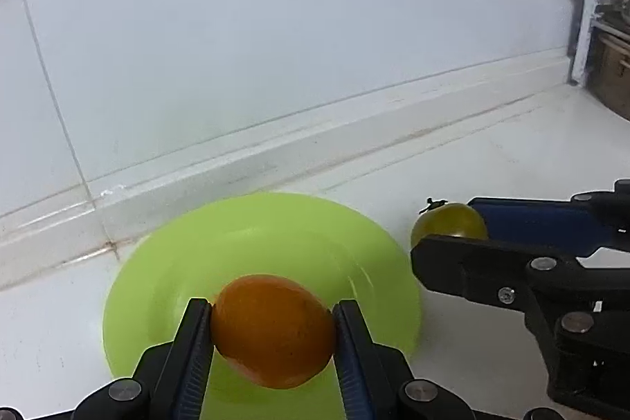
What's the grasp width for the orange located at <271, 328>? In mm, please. 33 mm
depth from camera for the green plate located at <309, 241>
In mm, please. 331 mm
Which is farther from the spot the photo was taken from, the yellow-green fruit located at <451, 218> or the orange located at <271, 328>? the yellow-green fruit
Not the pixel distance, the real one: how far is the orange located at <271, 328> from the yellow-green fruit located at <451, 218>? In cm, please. 6.9 cm
